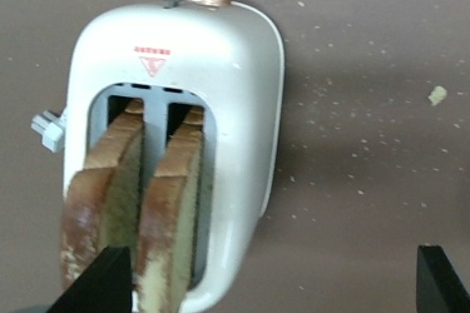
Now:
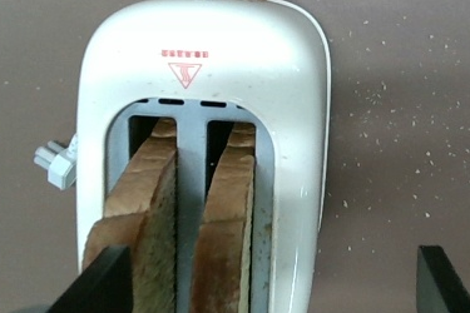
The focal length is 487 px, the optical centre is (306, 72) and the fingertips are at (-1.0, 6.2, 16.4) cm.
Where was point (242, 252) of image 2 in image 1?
[182, 200]
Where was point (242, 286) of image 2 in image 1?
[181, 224]
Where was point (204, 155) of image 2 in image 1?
[165, 129]
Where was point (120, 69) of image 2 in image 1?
[102, 59]
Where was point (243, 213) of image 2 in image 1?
[186, 173]
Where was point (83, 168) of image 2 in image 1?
[70, 135]
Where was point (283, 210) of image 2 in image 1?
[222, 175]
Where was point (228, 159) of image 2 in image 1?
[182, 133]
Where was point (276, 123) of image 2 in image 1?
[219, 107]
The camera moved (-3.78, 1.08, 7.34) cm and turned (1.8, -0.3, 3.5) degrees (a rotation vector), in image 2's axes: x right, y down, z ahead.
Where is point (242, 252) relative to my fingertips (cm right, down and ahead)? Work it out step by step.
In image 1: (182, 200)
Lens distortion: small
Without the rotation = (182, 200) rotated by (-1.8, 0.3, -3.5) degrees = (192, 224)
Parallax in x = 192 − 242 = -50 px
Pixels from centre = 192 − 306 = -114 px
Depth = (focal length × move right − pixels from centre × move ahead) ÷ parallax = (487 × (-3.78) − (-114) × 7.34) ÷ (-50) = (-1840.86 − (-836.76)) ÷ (-50) = -1004.1 ÷ (-50) = 20.1 cm
Right of the camera = (x − centre x) × depth ÷ focal length = (242 − 306) × 20.1 ÷ 487 = -2.6 cm
Down from the camera = (y − centre y) × depth ÷ focal length = (252 − 72) × 20.1 ÷ 487 = 7.4 cm
Offset = (right, down, depth) − fingertips = (-2.6, 7.4, 20.1) − (-1.0, 6.2, 16.4) = (-1.6, 1.2, 3.7) cm
Between the fingers? no
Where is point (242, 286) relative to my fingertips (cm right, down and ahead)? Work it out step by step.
In image 1: (181, 224)
Lens distortion: small
Without the rotation = (181, 224) rotated by (-1.8, 0.3, -3.5) degrees = (192, 248)
Parallax in x = 192 − 242 = -50 px
Pixels from centre = 192 − 306 = -114 px
Depth = (focal length × move right − pixels from centre × move ahead) ÷ parallax = (487 × (-3.78) − (-114) × 7.34) ÷ (-50) = (-1840.86 − (-836.76)) ÷ (-50) = -1004.1 ÷ (-50) = 20.1 cm
Right of the camera = (x − centre x) × depth ÷ focal length = (242 − 306) × 20.1 ÷ 487 = -2.6 cm
Down from the camera = (y − centre y) × depth ÷ focal length = (286 − 72) × 20.1 ÷ 487 = 8.8 cm
Offset = (right, down, depth) − fingertips = (-2.6, 8.8, 20.1) − (-1.0, 6.2, 16.4) = (-1.6, 2.6, 3.7) cm
Between the fingers? no
